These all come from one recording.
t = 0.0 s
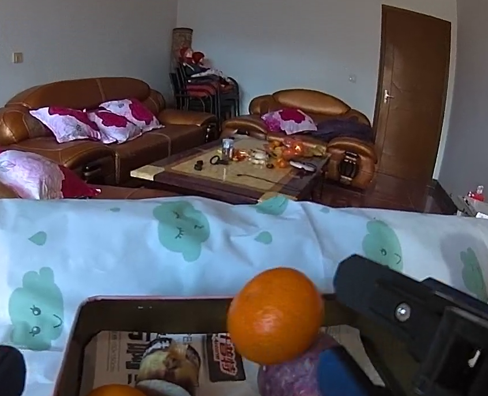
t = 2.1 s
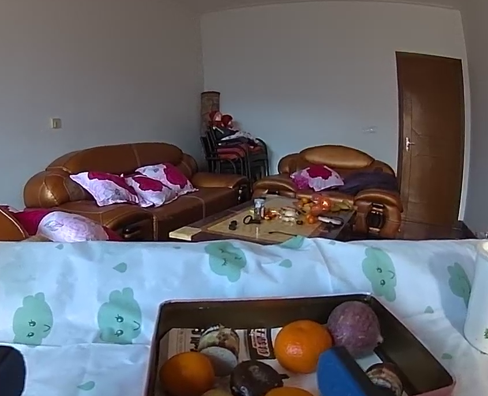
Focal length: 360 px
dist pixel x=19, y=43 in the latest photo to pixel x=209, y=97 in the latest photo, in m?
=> 2.87 m
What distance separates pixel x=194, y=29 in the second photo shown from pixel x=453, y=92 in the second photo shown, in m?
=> 3.49 m
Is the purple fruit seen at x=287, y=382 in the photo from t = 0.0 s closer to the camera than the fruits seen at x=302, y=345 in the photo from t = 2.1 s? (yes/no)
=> yes
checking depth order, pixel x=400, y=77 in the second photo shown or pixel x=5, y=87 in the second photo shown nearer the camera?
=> pixel x=5, y=87 in the second photo shown
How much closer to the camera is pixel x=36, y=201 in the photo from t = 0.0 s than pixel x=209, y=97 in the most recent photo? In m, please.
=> 4.51 m
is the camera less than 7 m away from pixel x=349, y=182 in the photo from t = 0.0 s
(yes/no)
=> yes
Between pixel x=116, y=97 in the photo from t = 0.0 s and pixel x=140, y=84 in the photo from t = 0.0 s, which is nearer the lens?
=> pixel x=116, y=97 in the photo from t = 0.0 s
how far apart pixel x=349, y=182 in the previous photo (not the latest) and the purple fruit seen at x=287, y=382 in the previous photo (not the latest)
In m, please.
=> 3.21 m
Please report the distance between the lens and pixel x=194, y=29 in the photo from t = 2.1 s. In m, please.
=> 4.50 m
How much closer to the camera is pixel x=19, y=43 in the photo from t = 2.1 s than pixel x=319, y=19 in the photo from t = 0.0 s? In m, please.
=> 1.70 m
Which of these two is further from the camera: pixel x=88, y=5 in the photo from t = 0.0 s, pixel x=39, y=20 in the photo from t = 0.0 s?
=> pixel x=88, y=5 in the photo from t = 0.0 s
